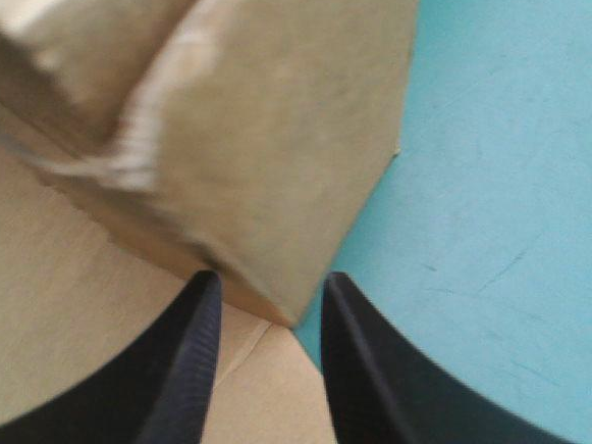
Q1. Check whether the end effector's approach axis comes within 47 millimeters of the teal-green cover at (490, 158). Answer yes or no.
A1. no

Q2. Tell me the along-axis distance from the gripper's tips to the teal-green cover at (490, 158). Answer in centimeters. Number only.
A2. 12.6

